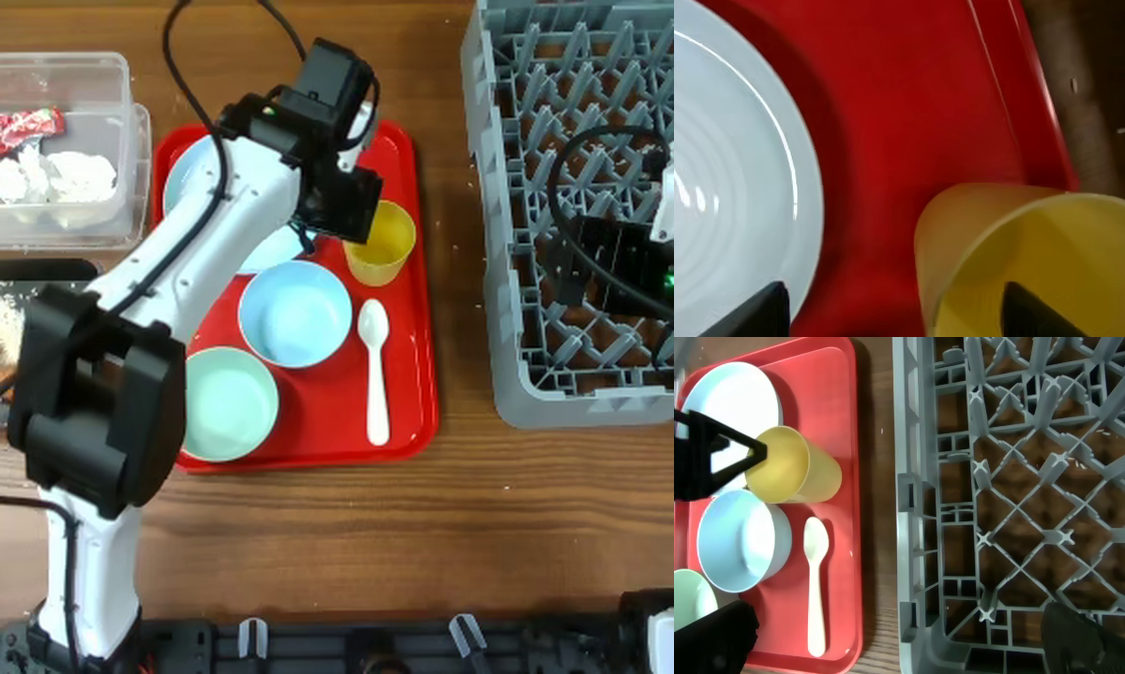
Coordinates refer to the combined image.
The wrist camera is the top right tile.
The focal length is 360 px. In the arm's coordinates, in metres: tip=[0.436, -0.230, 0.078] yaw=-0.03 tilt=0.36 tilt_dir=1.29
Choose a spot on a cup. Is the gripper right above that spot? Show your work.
Cup: pixel (1075, 271)
Where the gripper would land: (879, 224)
Gap right in the picture ≈ 0.071 m
Gap up in the picture ≈ -0.007 m
Picture right, in the arm's axes = (cos(yaw), sin(yaw)) = (cos(-0.03), sin(-0.03)) = (1.000, -0.030)
Picture up, in the arm's axes = (-sin(yaw), cos(yaw)) = (0.030, 1.000)
Move = gap right × picture right + gap up × picture up = 0.071 × (1.000, -0.030) + (-0.007) × (0.030, 1.000) = (0.071, -0.009) m
Target = tip + move = (0.436, -0.230) + (0.071, -0.009) = (0.507, -0.239) m
Distance to move = √(0.071² + (-0.009)²) = 0.072 m
Lined up (within 0.02 m)? 0.072 ≥ 0.02, so no
